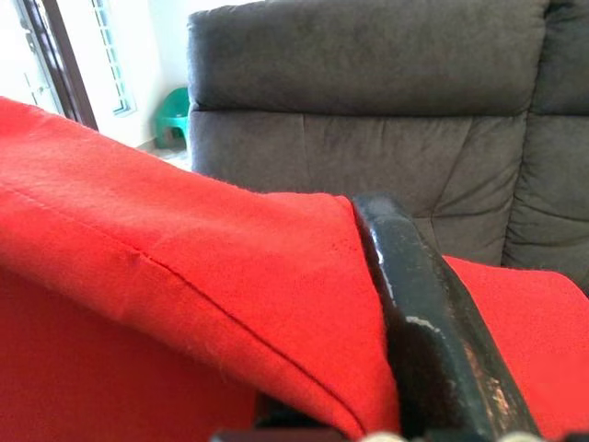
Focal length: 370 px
| farther from camera (the spot at pixel [306, 170] vs the spot at pixel [426, 383]) | the spot at pixel [306, 170] |
| farther from camera (the spot at pixel [480, 225] vs the spot at pixel [572, 322]) | the spot at pixel [480, 225] |
| farther from camera (the spot at pixel [209, 37] vs the spot at pixel [373, 426]) | the spot at pixel [209, 37] |
